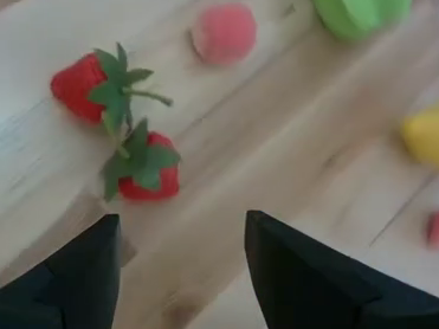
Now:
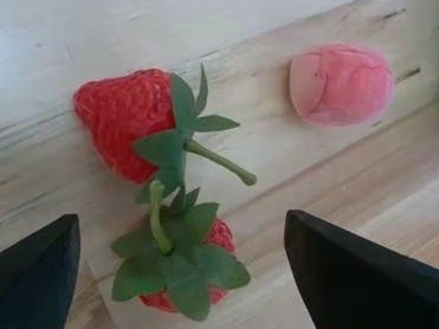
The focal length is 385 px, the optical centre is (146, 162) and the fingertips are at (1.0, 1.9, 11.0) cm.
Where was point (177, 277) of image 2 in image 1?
[138, 169]
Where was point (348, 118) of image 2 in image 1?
[234, 54]
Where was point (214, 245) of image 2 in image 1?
[155, 144]
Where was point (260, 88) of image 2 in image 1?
[176, 49]
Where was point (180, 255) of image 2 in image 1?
[137, 158]
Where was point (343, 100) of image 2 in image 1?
[223, 42]
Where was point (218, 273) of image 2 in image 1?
[162, 161]
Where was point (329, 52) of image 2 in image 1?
[208, 13]
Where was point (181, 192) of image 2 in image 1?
[129, 121]
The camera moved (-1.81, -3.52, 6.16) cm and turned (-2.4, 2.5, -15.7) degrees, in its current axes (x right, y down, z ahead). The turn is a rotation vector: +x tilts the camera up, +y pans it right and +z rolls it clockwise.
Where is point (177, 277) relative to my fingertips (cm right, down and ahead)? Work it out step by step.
In image 1: (138, 169)
Lens distortion: small
Without the rotation = (138, 169) rotated by (2.4, -2.5, 15.7) degrees = (122, 148)
Disparity in y = 148 - 277 = -129 px
Pixels from centre = 148 - 162 = -14 px
Depth = (focal length · move down - pixels from centre · move ahead) / disparity = (385 · (-3.52) - (-14) · 6.16) / (-129) = (-1355.2 - (-86.24)) / (-129) = -1268.96 / (-129) = 9.8 cm
Right of the camera = (x - centre x) · depth / focal length = (177 - 146) · 9.8 / 385 = 0.8 cm
Down from the camera = (y - centre y) · depth / focal length = (277 - 162) · 9.8 / 385 = 2.9 cm
Offset = (right, down, depth) - fingertips = (0.8, 2.9, 9.8) - (1.0, 1.9, 11.0) = (-0.2, 1.0, -1.2) cm
Would closing now pinch that exact spot? yes
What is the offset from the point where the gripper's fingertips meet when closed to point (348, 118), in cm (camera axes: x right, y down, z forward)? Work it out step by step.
In image 1: (234, 54)
Lens distortion: small
Without the rotation = (234, 54) rotated by (2.4, -2.5, 15.7) degrees = (246, 64)
Disparity in x = 246 - 348 = -102 px
Pixels from centre = 246 - 146 = 100 px
Depth = (focal length · move right - pixels from centre · move ahead) / disparity = (385 · (-1.81) - 100 · 6.16) / (-102) = (-696.85 - 616) / (-102) = -1312.85 / (-102) = 12.9 cm
Right of the camera = (x - centre x) · depth / focal length = (348 - 146) · 12.9 / 385 = 6.8 cm
Down from the camera = (y - centre y) · depth / focal length = (118 - 162) · 12.9 / 385 = -1.5 cm
Offset = (right, down, depth) - fingertips = (6.8, -1.5, 12.9) - (1.0, 1.9, 11.0) = (5.8, -3.4, 1.9) cm
Would closing now pinch that exact spot? no
